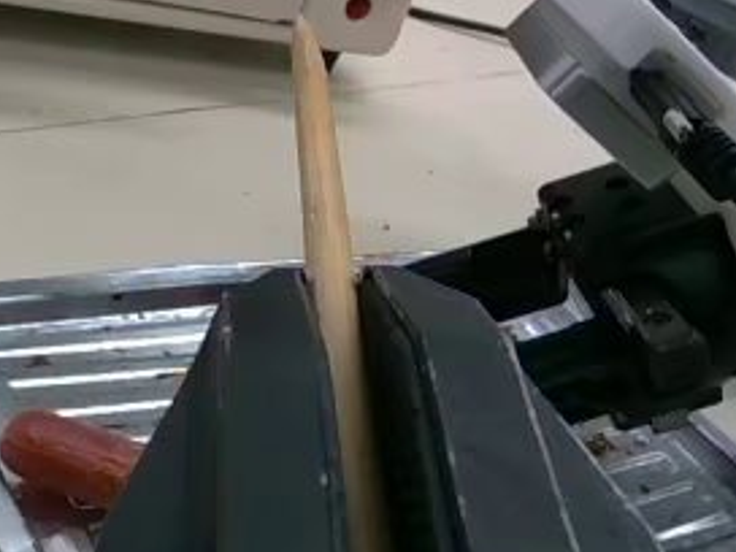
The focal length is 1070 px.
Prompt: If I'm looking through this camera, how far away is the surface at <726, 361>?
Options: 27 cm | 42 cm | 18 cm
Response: 27 cm

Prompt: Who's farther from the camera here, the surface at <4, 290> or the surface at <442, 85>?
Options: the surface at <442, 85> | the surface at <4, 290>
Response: the surface at <442, 85>

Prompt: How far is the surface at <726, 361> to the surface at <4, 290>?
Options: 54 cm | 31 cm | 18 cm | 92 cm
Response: 18 cm

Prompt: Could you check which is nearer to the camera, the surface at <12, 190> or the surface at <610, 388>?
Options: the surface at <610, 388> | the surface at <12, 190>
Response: the surface at <610, 388>

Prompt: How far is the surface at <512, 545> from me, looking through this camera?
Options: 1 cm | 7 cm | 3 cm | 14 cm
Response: 7 cm

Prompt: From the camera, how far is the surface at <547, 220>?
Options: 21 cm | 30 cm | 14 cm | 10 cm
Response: 30 cm

